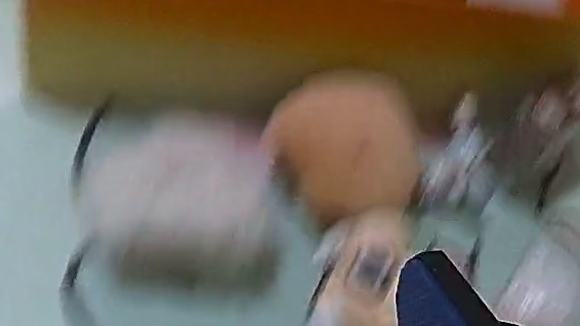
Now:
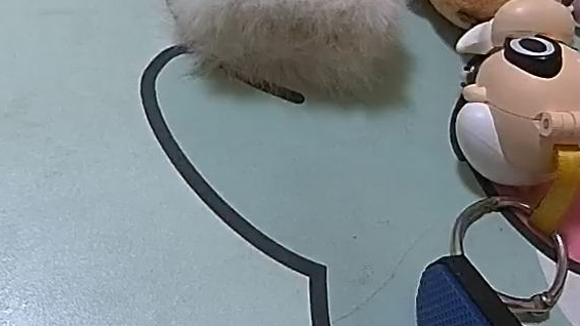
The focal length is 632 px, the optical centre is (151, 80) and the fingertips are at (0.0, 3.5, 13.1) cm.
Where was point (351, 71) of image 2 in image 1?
[229, 274]
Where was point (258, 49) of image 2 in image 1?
[156, 261]
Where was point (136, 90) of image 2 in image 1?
[61, 283]
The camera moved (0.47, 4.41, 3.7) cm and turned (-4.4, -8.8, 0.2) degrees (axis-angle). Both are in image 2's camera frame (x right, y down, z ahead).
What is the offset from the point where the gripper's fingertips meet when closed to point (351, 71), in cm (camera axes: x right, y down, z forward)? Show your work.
Match in image 1: (229, 274)
Lens distortion: small
Corrected for the turn = (229, 274) rotated by (4.4, 8.8, -0.2) degrees = (328, 227)
Parallax in y = 227 - 71 = 156 px
Pixels from centre = 227 - 80 = 147 px
Depth = (focal length * move down - pixels from centre * move ahead) / parallax = (632 * 4.41 - 147 * 3.7) / 156 = (2787.12 - 543.9) / 156 = 2243.22 / 156 = 14.4 cm
Right of the camera = (x - centre x) * depth / focal length = (351 - 151) * 14.4 / 632 = 4.6 cm
Down from the camera = (y - centre y) * depth / focal length = (71 - 80) * 14.4 / 632 = -0.2 cm
From the fingertips = (right, down, depth) - fingertips = (4.6, -0.2, 14.4) - (0.0, 3.5, 13.1) = (4.6, -3.7, 1.3) cm
Between the fingers? no
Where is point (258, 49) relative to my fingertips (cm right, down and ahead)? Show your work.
Match in image 1: (156, 261)
Lens distortion: small
Corrected for the turn = (156, 261) rotated by (4.4, 8.8, -0.2) degrees = (254, 211)
Parallax in y = 211 - 49 = 162 px
Pixels from centre = 211 - 80 = 131 px
Depth = (focal length * move down - pixels from centre * move ahead) / parallax = (632 * 4.41 - 131 * 3.7) / 162 = (2787.12 - 484.7) / 162 = 2302.42 / 162 = 14.2 cm
Right of the camera = (x - centre x) * depth / focal length = (258 - 151) * 14.2 / 632 = 2.4 cm
Down from the camera = (y - centre y) * depth / focal length = (49 - 80) * 14.2 / 632 = -0.7 cm
From the fingertips = (right, down, depth) - fingertips = (2.4, -0.7, 14.2) - (0.0, 3.5, 13.1) = (2.4, -4.2, 1.1) cm
Between the fingers? no
